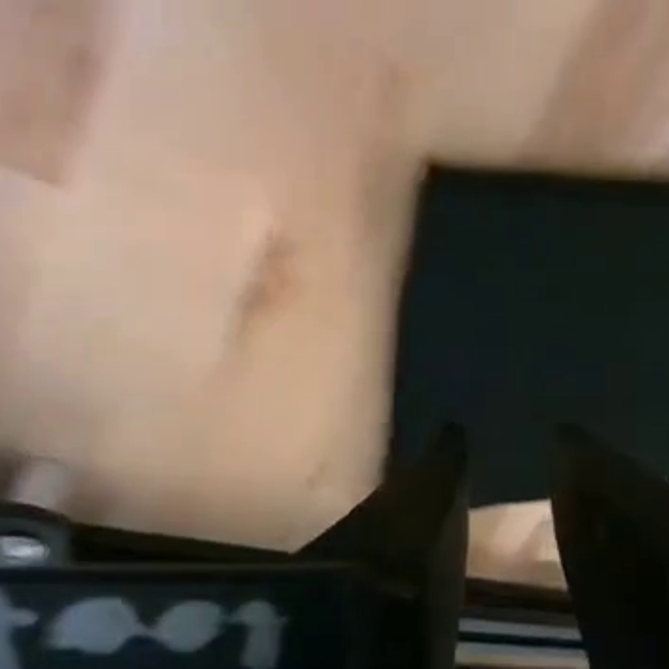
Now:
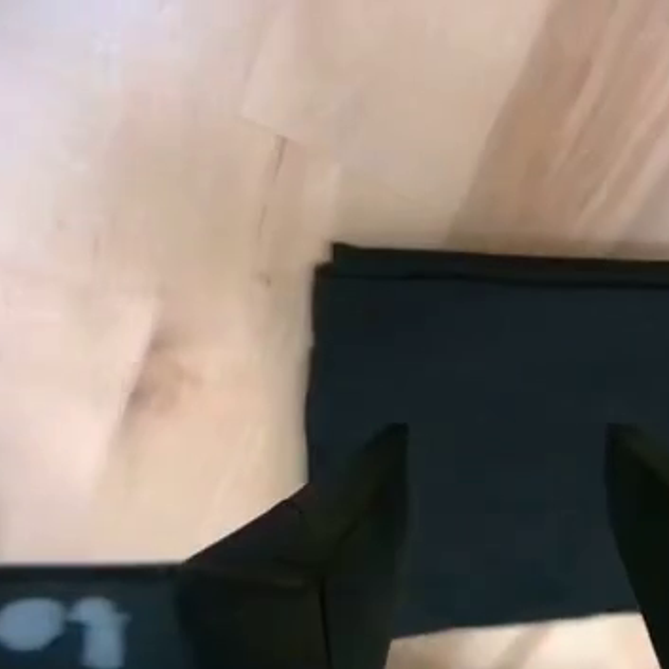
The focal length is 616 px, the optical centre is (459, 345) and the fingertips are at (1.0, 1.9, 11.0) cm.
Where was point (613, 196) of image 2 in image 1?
[656, 124]
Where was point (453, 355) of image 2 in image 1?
[519, 262]
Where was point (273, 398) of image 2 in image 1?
[370, 299]
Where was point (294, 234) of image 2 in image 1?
[395, 152]
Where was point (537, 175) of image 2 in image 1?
[595, 106]
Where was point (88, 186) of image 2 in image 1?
[228, 109]
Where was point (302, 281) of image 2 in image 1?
[400, 195]
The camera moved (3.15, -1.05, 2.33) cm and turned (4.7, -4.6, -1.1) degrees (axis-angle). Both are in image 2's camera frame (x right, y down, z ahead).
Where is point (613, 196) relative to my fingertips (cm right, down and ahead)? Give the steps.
Same point in image 1: (656, 124)
Lens distortion: small
With the camera's turn undone = (656, 124) rotated by (-4.7, 4.6, 1.1) degrees = (710, 178)
Parallax in x = 710 - 613 = 97 px
Pixels from centre = 710 - 459 = 251 px
Depth = (focal length * move right - pixels from centre * move ahead) / parallax = (616 * 3.15 - 251 * 2.33) / 97 = (1940.4 - 584.83) / 97 = 1355.57 / 97 = 14.0 cm
Right of the camera = (x - centre x) * depth / focal length = (613 - 459) * 14.0 / 616 = 3.5 cm
Down from the camera = (y - centre y) * depth / focal length = (196 - 345) * 14.0 / 616 = -3.4 cm
Offset = (right, down, depth) - fingertips = (3.5, -3.4, 14.0) - (1.0, 1.9, 11.0) = (2.5, -5.3, 3.0) cm
Would closing now pinch that exact spot? no
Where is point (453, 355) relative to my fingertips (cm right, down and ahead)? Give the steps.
Same point in image 1: (519, 262)
Lens distortion: small
With the camera's turn undone = (519, 262) rotated by (-4.7, 4.6, 1.1) degrees = (570, 314)
Parallax in x = 570 - 453 = 117 px
Pixels from centre = 570 - 459 = 111 px
Depth = (focal length * move right - pixels from centre * move ahead) / parallax = (616 * 3.15 - 111 * 2.33) / 117 = (1940.4 - 258.63) / 117 = 1681.77 / 117 = 14.4 cm
Right of the camera = (x - centre x) * depth / focal length = (453 - 459) * 14.4 / 616 = -0.1 cm
Down from the camera = (y - centre y) * depth / focal length = (355 - 345) * 14.4 / 616 = 0.2 cm
Offset = (right, down, depth) - fingertips = (-0.1, 0.2, 14.4) - (1.0, 1.9, 11.0) = (-1.1, -1.7, 3.4) cm
Would closing now pinch that exact spot? no
